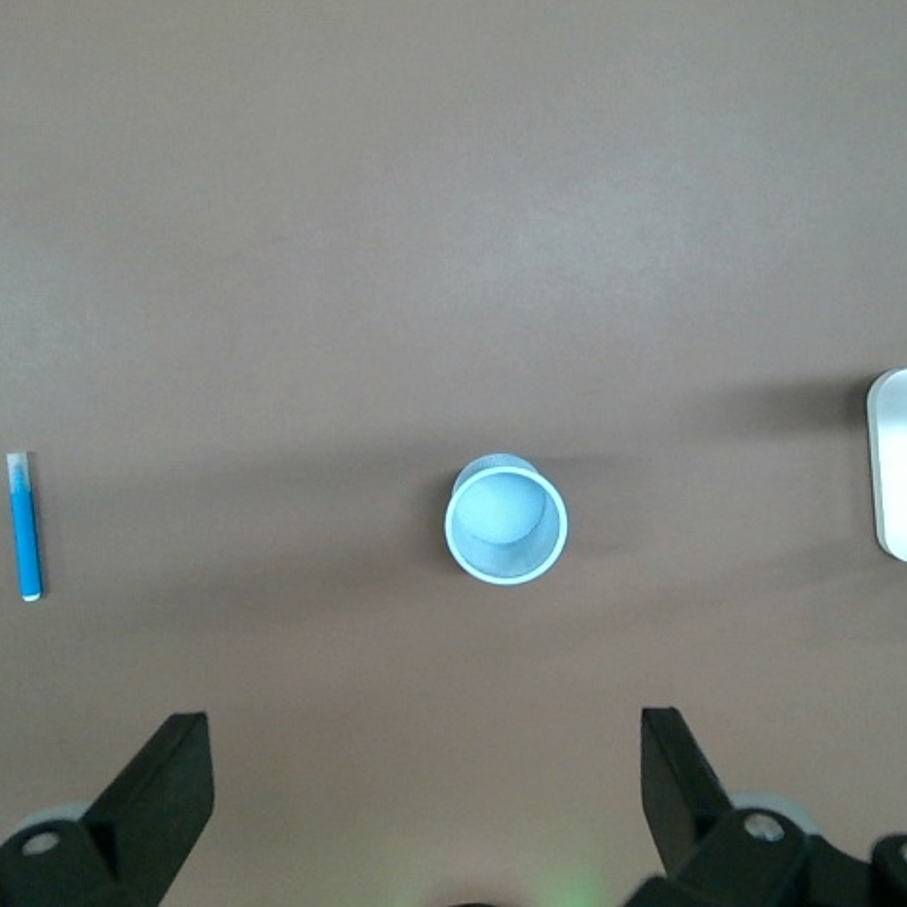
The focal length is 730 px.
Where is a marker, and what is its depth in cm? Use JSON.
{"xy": [19, 462], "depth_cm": 62.4}
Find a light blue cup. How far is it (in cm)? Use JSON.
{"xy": [505, 514], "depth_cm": 61.9}
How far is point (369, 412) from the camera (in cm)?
61.9
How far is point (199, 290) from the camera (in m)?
0.602
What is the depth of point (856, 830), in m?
0.682
